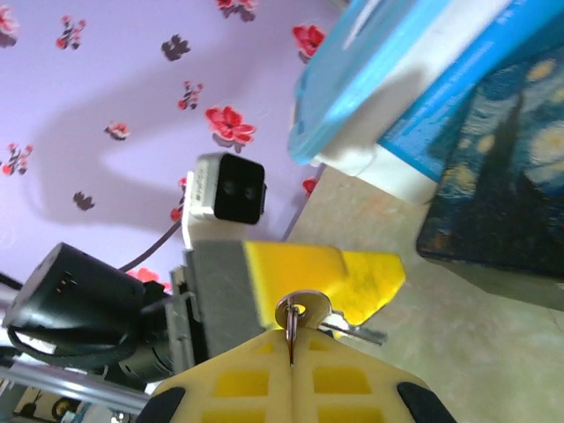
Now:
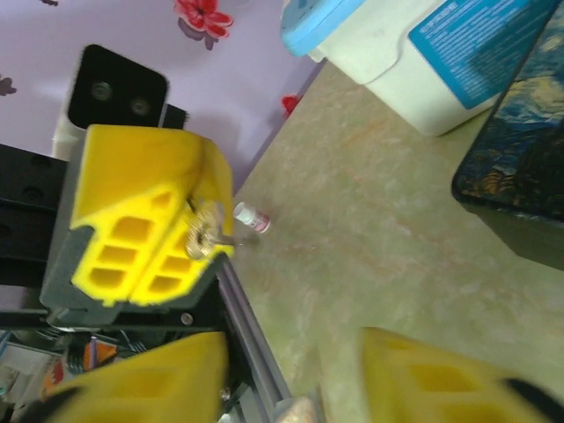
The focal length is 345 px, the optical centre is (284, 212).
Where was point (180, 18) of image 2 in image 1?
[214, 133]
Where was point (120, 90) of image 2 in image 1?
moved
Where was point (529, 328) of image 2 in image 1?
[500, 348]
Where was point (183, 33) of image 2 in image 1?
[217, 144]
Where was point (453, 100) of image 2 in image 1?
[424, 178]
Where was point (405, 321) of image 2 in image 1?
[414, 358]
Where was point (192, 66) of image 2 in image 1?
hidden
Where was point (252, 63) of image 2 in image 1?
[274, 157]
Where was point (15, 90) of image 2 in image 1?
[94, 205]
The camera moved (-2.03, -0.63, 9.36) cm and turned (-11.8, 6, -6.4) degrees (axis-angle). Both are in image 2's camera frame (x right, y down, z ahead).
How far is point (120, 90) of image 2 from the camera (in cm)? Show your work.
Match in image 1: it moved, so can't triangulate
Depth ≈ 16.6 cm
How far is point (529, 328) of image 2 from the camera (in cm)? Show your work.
Match in image 1: (500, 348)
Lens distortion: small
Without the rotation = (500, 348) rotated by (11.8, -6, 6.4) degrees = (431, 285)
Parallax in x = 431 - 529 = -98 px
Pixels from centre = 431 - 284 = 147 px
Depth = (focal length * move right - pixels from centre * move ahead) / parallax = (345 * (-2.03) - 147 * 9.36) / (-98) = (-700.35 - 1375.92) / (-98) = -2076.27 / (-98) = 21.2 cm
